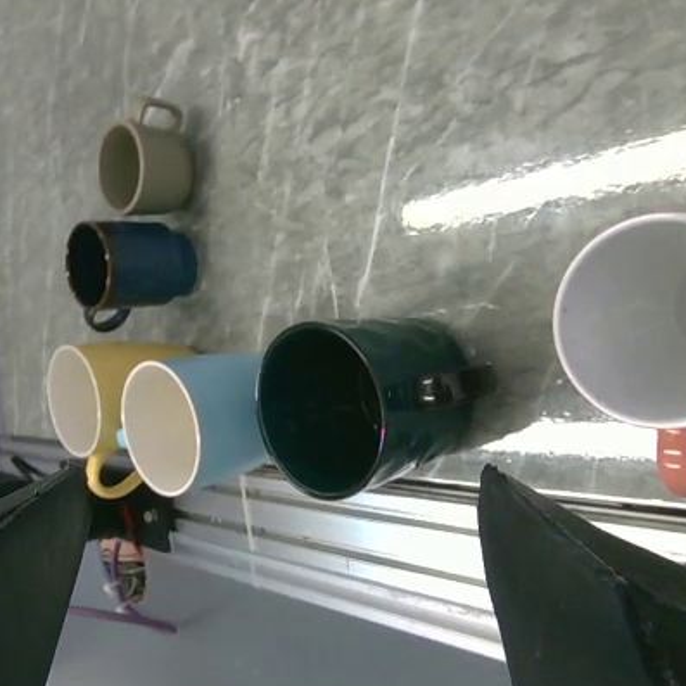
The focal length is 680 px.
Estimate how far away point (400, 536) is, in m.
0.418
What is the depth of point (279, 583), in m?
0.508
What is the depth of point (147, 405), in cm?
43.2
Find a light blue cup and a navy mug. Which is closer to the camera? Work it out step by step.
Light blue cup: at (196, 401), depth ≈ 37.8 cm
Navy mug: at (127, 266), depth ≈ 47.3 cm
Comparison: 37.8 < 47.3
Closer to the camera: light blue cup
